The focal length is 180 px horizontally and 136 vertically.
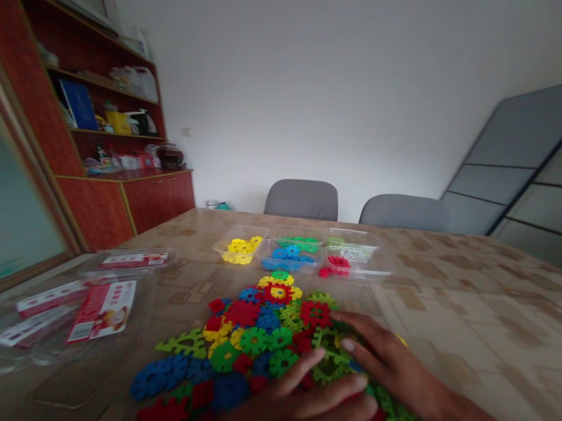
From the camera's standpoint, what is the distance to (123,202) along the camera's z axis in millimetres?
1238

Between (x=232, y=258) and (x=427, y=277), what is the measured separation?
502 millimetres

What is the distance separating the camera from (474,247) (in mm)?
641

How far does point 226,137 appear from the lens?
1.588 metres

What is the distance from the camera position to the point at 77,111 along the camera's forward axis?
1053mm

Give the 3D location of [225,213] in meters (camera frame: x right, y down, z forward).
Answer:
(-0.227, 0.017, 0.769)

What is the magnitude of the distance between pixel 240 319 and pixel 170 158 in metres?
1.865

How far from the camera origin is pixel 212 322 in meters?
0.302

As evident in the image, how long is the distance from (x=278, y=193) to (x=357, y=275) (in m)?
0.710

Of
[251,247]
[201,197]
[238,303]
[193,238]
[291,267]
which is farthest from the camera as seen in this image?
[201,197]

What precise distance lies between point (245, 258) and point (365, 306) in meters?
0.295

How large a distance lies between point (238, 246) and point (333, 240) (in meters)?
0.291

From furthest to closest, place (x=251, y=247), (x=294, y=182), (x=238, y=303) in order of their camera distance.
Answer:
(x=294, y=182)
(x=251, y=247)
(x=238, y=303)

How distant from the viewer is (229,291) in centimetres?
37.5

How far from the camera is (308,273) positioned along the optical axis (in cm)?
44.4

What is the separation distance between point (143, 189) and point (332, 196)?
1.288m

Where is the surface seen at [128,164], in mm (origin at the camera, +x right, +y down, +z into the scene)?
(-1182, -479, 1482)

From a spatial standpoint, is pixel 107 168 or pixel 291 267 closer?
pixel 291 267

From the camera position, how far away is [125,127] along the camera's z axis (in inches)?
52.54

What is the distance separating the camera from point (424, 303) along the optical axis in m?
0.375

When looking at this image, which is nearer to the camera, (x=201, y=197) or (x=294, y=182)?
(x=294, y=182)

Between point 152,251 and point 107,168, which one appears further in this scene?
point 107,168

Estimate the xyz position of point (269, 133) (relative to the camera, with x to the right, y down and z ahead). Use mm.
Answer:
(-92, -813, 1453)
